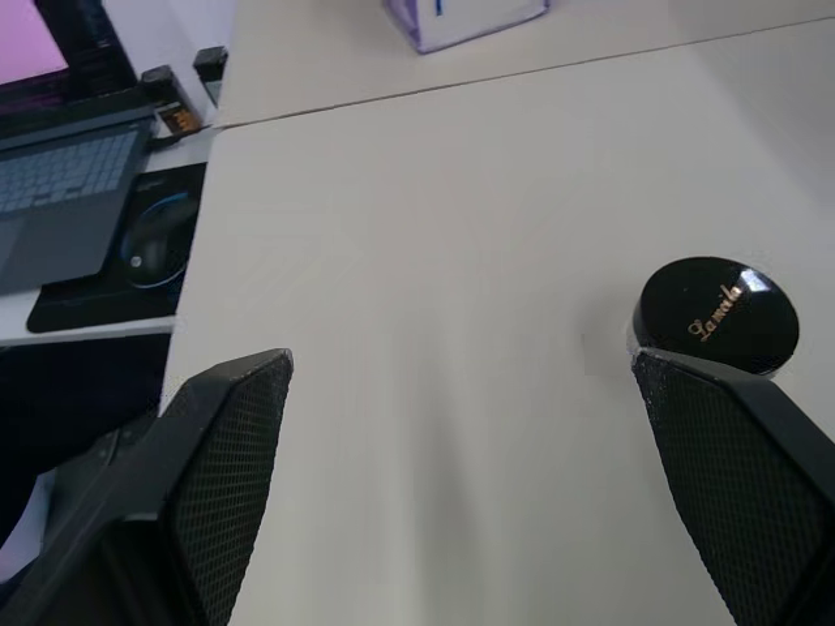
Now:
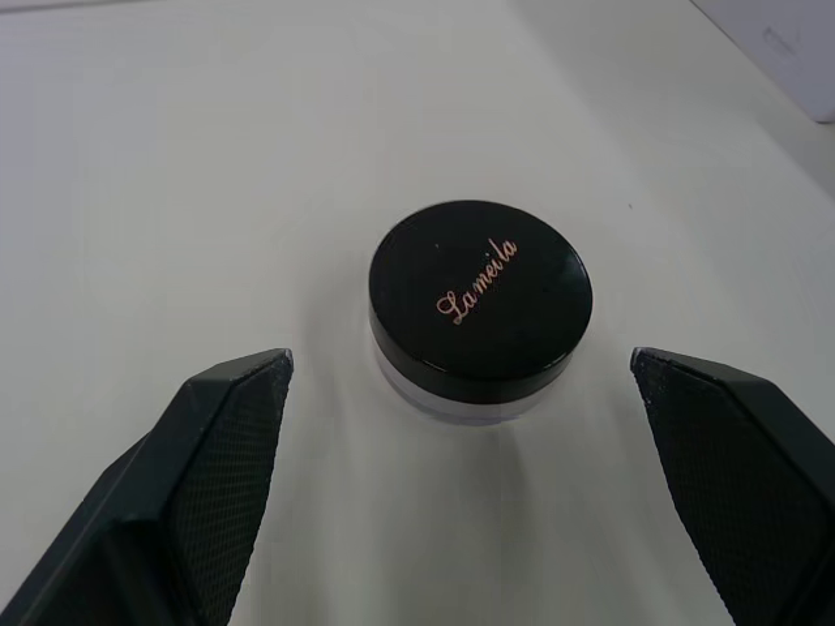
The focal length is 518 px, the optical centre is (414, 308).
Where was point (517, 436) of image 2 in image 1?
hidden
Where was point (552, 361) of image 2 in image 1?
[769, 368]
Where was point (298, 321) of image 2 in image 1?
[575, 332]
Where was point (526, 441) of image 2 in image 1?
hidden
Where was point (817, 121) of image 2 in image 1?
out of view
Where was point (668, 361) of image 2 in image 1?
on the gripper
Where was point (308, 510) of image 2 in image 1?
[596, 450]
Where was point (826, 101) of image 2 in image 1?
out of view
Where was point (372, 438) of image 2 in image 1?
[633, 410]
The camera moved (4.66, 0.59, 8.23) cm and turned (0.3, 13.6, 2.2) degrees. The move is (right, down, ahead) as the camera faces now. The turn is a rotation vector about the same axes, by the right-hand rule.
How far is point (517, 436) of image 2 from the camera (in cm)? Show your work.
Same point in image 1: hidden, so can't triangulate
Depth ≈ 12.3 cm
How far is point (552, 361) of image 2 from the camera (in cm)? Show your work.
Same point in image 1: (769, 368)
Lens distortion: too large to triangulate
Depth ≈ 10.7 cm
